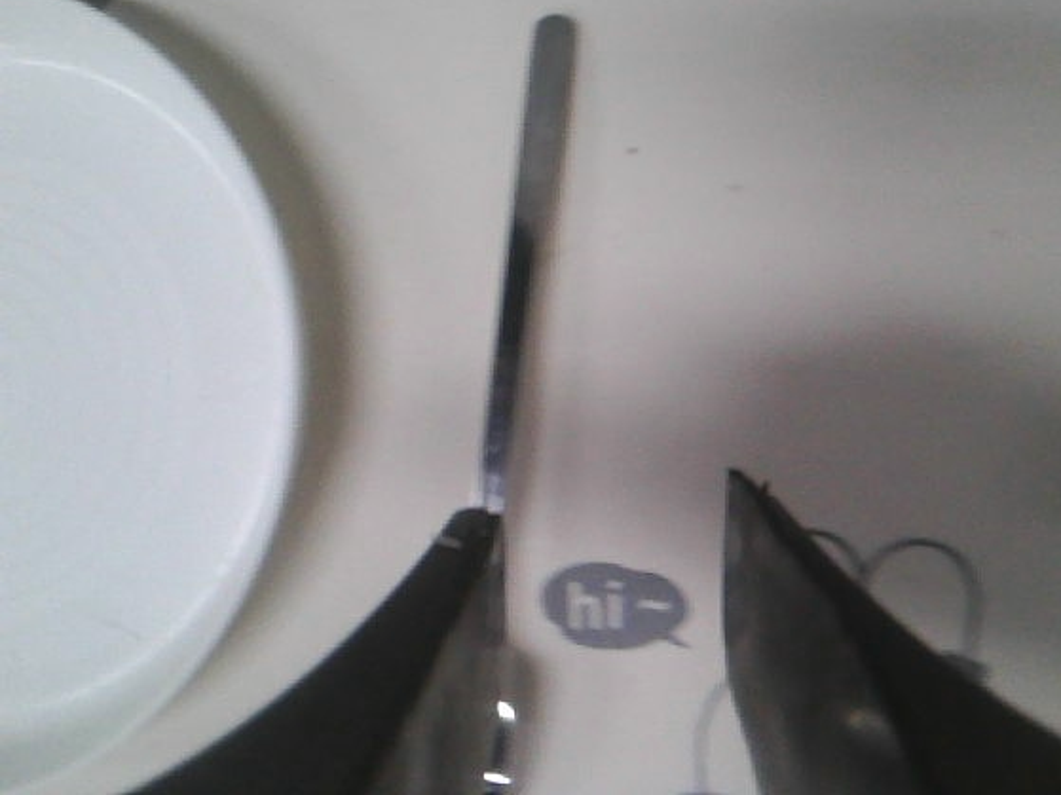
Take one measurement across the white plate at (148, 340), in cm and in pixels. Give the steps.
True size: about 13.8 cm
Edges: (149, 48), (149, 714)
Apparent size = 714 - 48 = 666 px
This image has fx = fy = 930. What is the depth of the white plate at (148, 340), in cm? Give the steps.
Depth = focal length * true size / apparent size = 930 * 13.8 / 666 = 19.3 cm
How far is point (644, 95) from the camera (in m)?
0.199
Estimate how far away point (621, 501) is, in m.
0.199
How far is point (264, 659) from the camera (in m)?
0.211
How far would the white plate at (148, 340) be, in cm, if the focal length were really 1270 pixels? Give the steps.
Depth = focal length * true size / apparent size = 1270 * 13.8 / 666 = 26.3 cm
